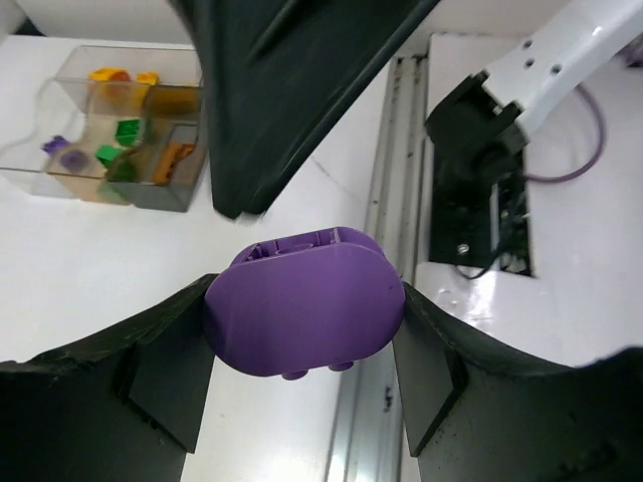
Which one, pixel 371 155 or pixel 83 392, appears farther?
pixel 371 155

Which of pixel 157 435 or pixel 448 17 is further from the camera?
pixel 448 17

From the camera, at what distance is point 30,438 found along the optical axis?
56 millimetres

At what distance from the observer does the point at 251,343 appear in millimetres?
120

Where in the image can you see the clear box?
(186,194)

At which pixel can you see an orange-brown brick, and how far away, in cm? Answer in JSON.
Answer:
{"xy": [173, 161], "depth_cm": 51.2}

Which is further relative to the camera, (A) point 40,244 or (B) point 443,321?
(A) point 40,244

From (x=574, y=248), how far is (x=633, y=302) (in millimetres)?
78

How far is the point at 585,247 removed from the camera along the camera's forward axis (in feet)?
1.457

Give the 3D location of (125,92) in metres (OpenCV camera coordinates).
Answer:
(-0.273, -0.211, 0.543)

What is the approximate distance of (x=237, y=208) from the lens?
0.090 meters

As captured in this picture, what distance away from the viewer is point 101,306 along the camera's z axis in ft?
1.478

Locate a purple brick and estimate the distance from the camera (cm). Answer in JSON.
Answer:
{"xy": [301, 301], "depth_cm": 11.8}

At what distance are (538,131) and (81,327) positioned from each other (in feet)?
2.023

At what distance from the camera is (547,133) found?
520 millimetres

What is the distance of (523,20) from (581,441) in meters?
0.681

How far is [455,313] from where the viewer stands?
0.414 m

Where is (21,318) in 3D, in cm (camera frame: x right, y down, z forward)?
(-34.7, 8.6, 45.2)

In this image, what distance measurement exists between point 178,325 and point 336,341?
0.046m

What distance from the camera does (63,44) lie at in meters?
0.687
